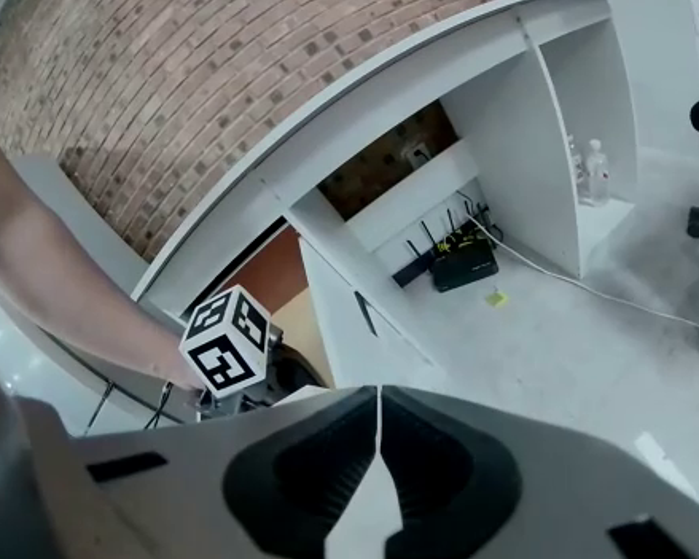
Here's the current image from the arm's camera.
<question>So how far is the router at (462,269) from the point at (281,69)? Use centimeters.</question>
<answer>~97.2 centimeters</answer>
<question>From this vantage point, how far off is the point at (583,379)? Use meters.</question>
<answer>~0.418 meters</answer>
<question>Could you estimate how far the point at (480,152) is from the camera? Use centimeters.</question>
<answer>~65.5 centimeters</answer>
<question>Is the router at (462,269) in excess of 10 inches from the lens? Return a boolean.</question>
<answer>True</answer>
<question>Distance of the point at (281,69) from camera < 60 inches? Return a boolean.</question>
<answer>True</answer>
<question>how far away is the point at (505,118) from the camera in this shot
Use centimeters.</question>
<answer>~44.3 centimeters</answer>
